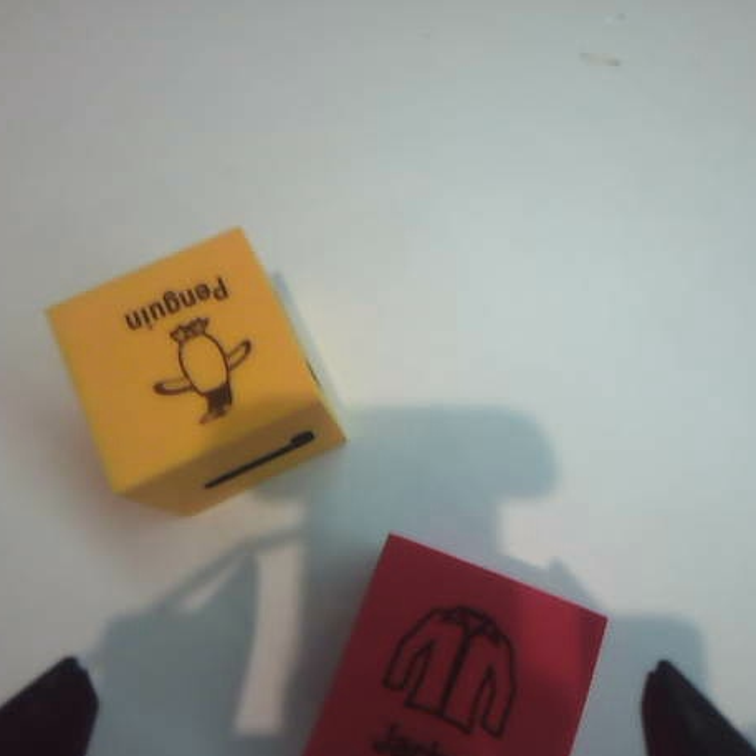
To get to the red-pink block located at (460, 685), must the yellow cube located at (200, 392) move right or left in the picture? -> right
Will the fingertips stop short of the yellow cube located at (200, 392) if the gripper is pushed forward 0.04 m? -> yes
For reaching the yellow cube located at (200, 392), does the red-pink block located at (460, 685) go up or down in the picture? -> up
